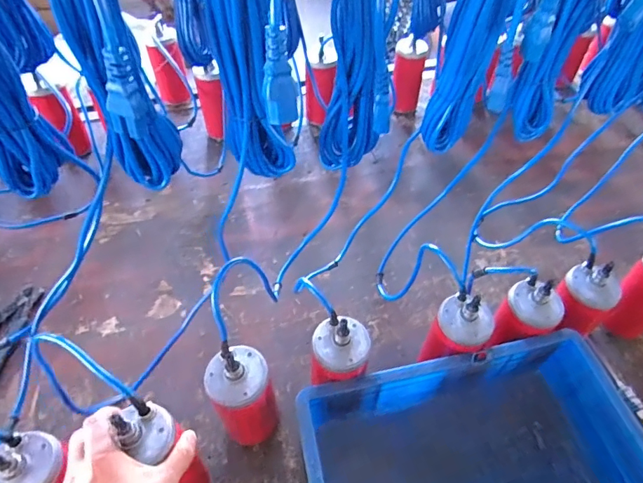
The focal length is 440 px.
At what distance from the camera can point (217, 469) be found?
0.61m

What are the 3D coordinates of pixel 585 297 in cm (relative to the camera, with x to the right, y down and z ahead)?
(37.5, 7.9, 59.7)

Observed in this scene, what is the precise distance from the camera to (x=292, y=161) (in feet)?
1.76

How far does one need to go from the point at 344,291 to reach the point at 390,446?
27.0 cm

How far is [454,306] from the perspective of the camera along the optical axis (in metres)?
0.58

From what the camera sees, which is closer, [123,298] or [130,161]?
[130,161]

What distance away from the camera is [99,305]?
2.551 feet

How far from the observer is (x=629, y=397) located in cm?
65.4

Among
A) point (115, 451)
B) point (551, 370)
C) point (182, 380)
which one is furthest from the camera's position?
point (182, 380)

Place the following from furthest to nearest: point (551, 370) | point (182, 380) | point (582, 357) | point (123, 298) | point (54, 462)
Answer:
point (123, 298), point (182, 380), point (551, 370), point (582, 357), point (54, 462)

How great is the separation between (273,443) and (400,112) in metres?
0.84

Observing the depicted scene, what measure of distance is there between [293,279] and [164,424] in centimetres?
39.9

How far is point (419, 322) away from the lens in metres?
0.76

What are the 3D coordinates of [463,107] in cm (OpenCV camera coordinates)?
(17.9, -16.9, 54.0)

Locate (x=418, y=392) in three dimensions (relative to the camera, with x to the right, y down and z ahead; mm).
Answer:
(133, 204, 584)

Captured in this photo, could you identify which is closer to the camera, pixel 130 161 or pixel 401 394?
pixel 130 161

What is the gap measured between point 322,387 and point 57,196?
715 millimetres

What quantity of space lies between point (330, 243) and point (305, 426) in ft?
1.28

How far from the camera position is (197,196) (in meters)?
0.93

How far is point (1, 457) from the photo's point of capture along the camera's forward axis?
44.2 cm

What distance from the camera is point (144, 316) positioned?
0.76 metres

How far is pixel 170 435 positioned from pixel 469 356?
0.36 meters

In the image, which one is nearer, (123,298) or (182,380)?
(182,380)
